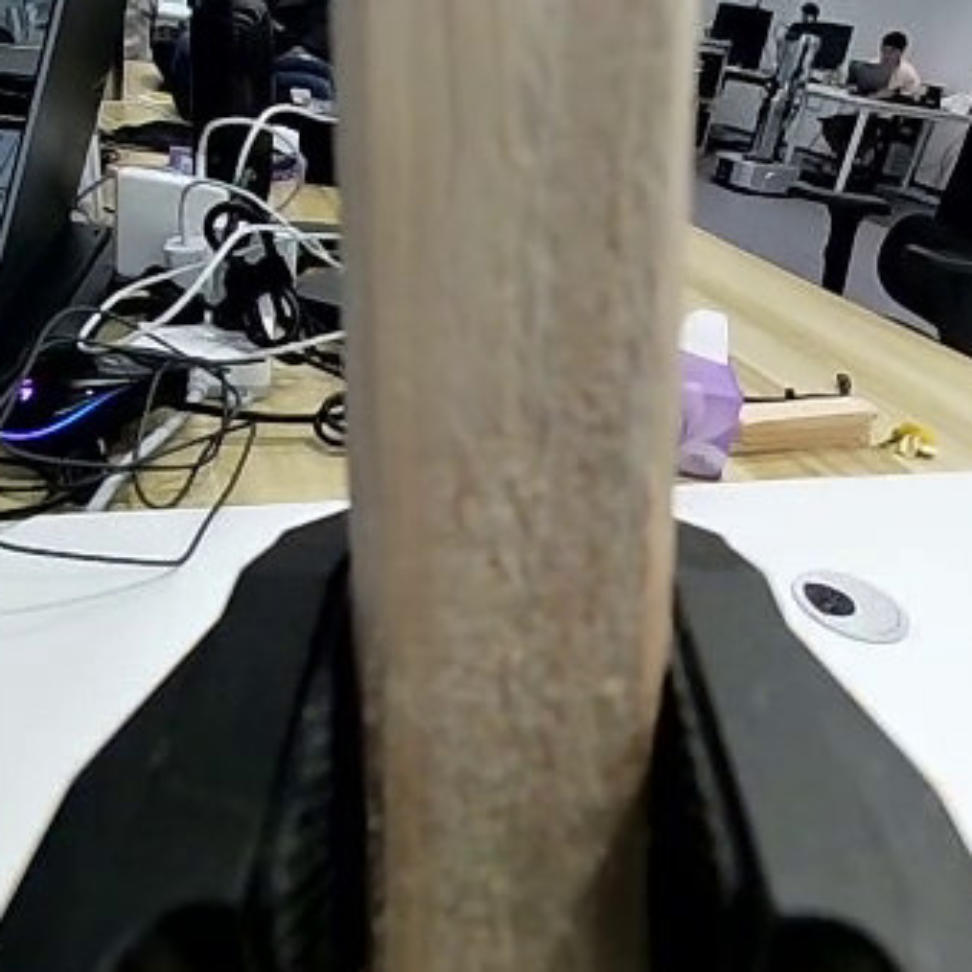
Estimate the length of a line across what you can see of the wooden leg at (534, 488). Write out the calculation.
True span ≈ 2.3 cm
Edges: (349, 488), (671, 488)
Span in pixels = 671 - 349 = 322 px
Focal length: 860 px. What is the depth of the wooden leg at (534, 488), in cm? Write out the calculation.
Depth = focal length · true span / span in pixels = 860 · 2.3 / 322 = 6.1 cm
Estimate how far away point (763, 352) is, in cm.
84.8
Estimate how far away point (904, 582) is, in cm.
48.4
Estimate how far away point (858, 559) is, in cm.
49.5
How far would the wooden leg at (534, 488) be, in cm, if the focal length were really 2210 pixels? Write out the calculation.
Depth = focal length · true span / span in pixels = 2210 · 2.3 / 322 = 15.8 cm
